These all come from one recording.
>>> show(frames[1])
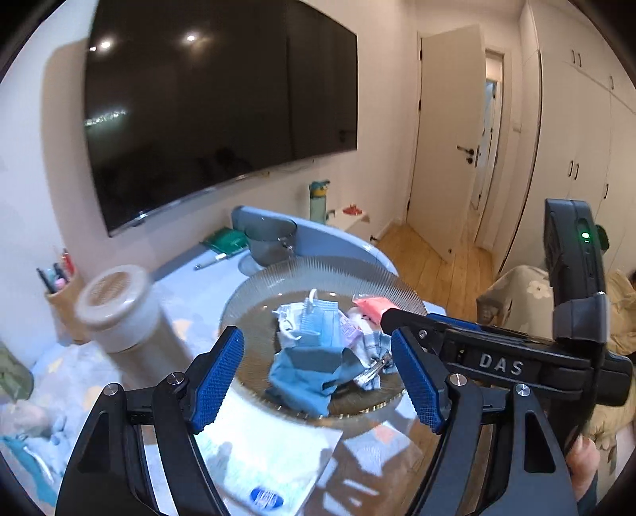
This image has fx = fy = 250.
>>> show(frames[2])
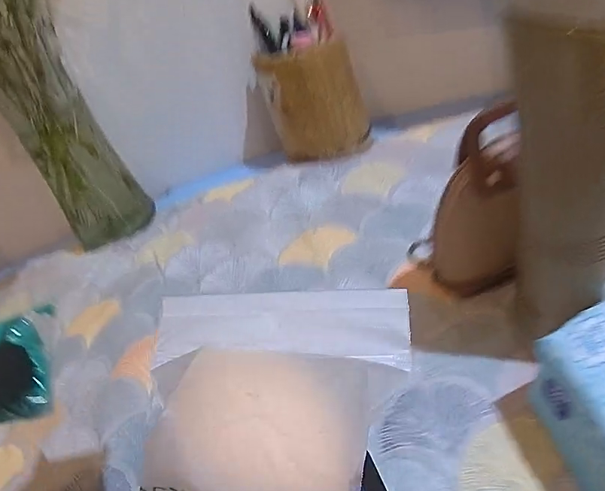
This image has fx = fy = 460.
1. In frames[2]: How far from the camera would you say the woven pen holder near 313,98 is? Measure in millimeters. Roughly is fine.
409 millimetres
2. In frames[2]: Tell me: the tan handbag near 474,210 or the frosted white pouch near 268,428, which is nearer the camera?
The frosted white pouch
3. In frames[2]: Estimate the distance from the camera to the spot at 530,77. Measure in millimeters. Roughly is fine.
152 millimetres
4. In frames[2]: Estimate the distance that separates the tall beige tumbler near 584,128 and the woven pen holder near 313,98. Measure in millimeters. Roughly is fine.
295 millimetres
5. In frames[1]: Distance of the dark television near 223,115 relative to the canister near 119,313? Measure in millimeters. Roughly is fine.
447 millimetres
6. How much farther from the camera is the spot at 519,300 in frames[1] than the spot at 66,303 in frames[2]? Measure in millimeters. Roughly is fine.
445 millimetres
